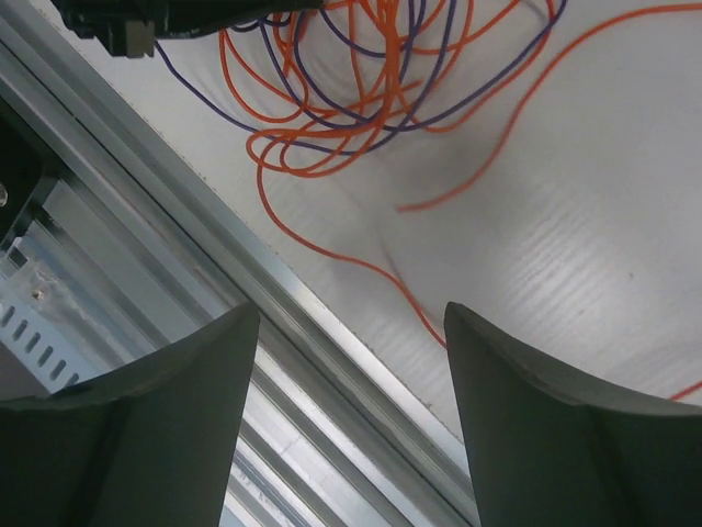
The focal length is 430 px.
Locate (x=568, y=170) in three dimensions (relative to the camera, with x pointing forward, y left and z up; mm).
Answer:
(172, -85, 35)

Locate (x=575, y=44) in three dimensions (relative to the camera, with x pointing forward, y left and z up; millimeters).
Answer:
(164, -84, 81)

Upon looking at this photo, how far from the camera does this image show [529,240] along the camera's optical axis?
179mm

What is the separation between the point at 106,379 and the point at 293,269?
4.82 inches

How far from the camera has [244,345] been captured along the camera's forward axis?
0.133m

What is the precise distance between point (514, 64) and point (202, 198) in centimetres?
14.9

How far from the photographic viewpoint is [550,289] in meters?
0.181

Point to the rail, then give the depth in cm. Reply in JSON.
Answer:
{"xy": [166, 253], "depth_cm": 21.8}

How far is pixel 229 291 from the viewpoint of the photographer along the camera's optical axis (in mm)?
215

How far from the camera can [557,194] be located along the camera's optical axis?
174 mm

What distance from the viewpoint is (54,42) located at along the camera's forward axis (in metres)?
0.207

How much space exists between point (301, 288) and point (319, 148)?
0.065 metres

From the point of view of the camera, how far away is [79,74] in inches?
8.19

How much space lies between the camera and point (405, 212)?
7.39 inches

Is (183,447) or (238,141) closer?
(183,447)

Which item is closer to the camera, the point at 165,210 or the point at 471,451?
the point at 471,451

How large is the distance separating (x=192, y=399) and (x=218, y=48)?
0.160 meters

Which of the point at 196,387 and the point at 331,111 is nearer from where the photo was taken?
the point at 196,387
